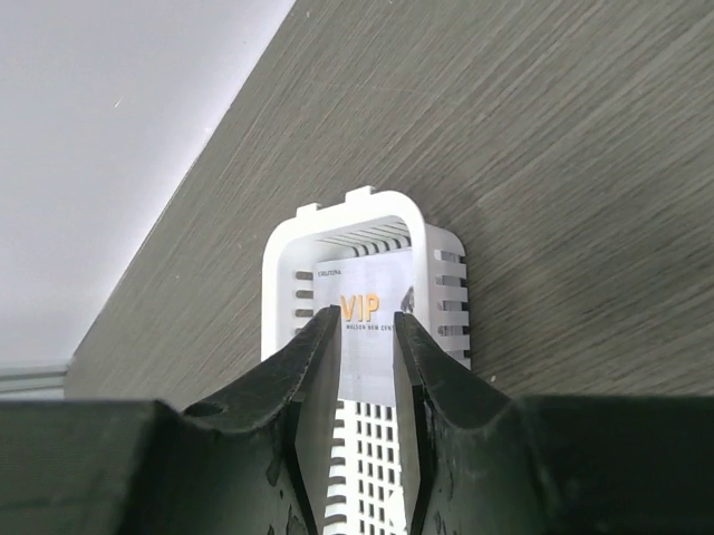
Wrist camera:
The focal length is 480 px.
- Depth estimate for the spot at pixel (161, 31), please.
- Approx. 0.326 m.
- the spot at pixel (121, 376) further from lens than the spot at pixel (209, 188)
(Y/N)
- Y.
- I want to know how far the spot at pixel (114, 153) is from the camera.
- Approx. 0.407 m.
